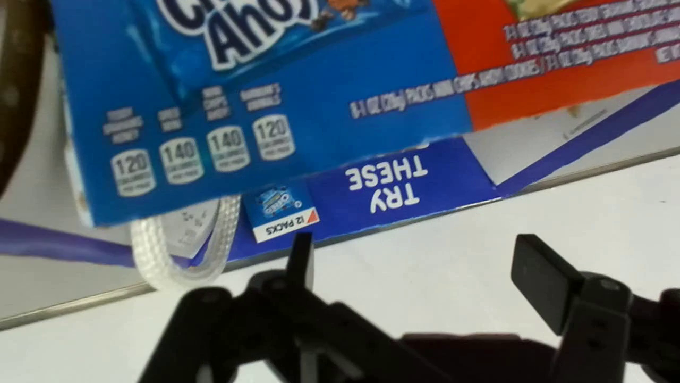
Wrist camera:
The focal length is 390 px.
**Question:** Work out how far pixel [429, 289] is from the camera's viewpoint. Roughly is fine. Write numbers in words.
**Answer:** Twenty-nine centimetres

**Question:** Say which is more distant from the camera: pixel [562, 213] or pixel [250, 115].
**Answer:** Pixel [562, 213]

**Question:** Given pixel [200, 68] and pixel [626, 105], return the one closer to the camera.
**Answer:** Pixel [200, 68]

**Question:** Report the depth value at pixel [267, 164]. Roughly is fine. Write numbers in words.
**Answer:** Twelve centimetres

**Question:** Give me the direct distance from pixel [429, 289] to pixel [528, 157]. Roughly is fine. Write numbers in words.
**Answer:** Eleven centimetres

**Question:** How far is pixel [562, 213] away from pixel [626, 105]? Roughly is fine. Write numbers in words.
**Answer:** Fourteen centimetres

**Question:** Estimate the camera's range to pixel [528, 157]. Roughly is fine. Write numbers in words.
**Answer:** Twenty-five centimetres

